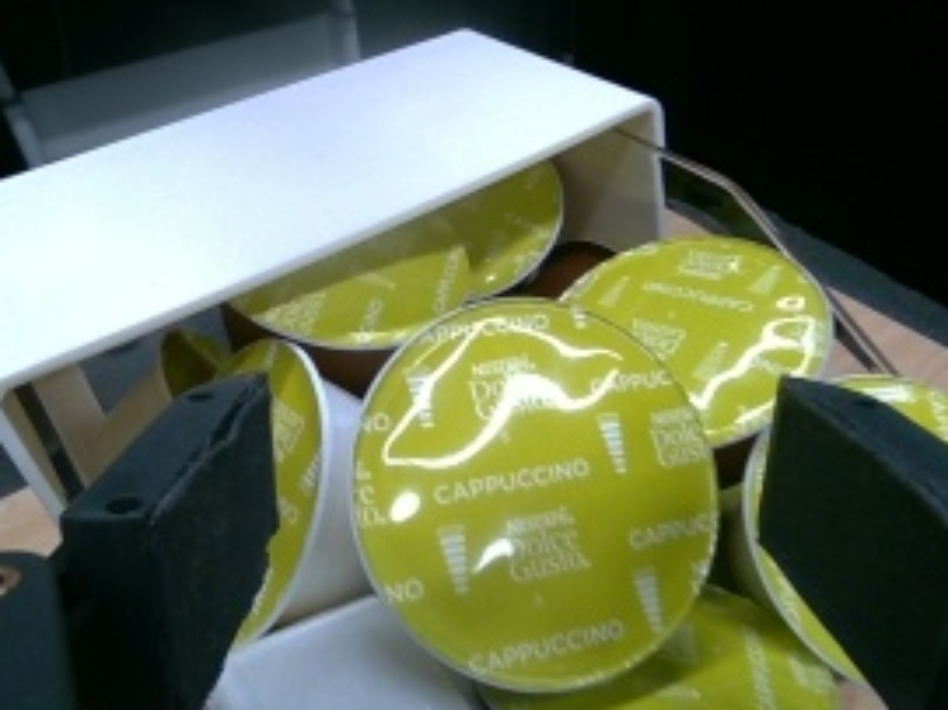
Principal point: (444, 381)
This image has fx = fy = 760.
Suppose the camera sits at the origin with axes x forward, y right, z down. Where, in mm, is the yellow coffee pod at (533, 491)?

(101, 12, 15)

